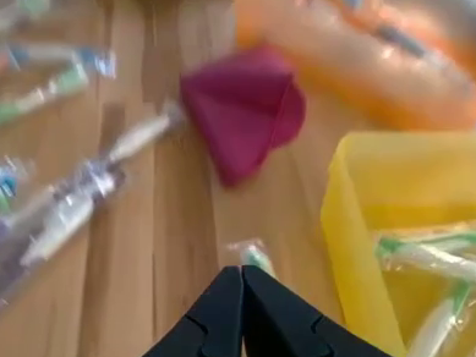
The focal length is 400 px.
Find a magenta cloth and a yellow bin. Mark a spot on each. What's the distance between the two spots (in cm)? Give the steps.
Magenta cloth: at (242, 97), depth ≈ 33.4 cm
Yellow bin: at (411, 180), depth ≈ 28.0 cm
Gap across the image ≈ 13.7 cm
Depth gap = 33.4 - 28.0 = 5.4 cm
Straight-line distance = √(gap across the image² + depth gap²) = √(13.7² + 5.4²) = 14.7 cm
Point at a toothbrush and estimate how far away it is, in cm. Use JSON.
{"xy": [147, 131], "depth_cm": 31.9}
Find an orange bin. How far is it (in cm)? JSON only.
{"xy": [433, 89], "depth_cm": 31.0}
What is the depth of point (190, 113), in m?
0.340
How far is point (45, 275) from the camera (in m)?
0.253
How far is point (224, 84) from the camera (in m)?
0.338
